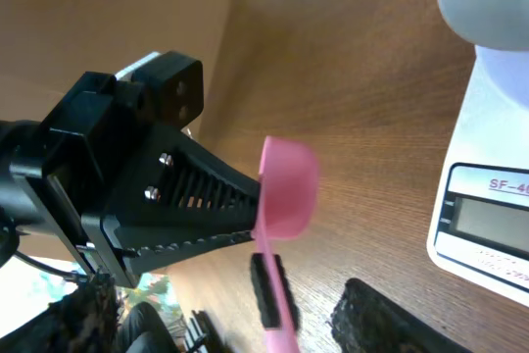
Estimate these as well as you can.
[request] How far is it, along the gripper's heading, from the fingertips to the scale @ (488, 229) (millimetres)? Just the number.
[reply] 67
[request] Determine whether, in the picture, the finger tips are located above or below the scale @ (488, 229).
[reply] below
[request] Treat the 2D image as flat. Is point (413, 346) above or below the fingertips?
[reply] below
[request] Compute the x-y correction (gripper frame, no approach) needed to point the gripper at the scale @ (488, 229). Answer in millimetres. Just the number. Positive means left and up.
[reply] [-133, -23]
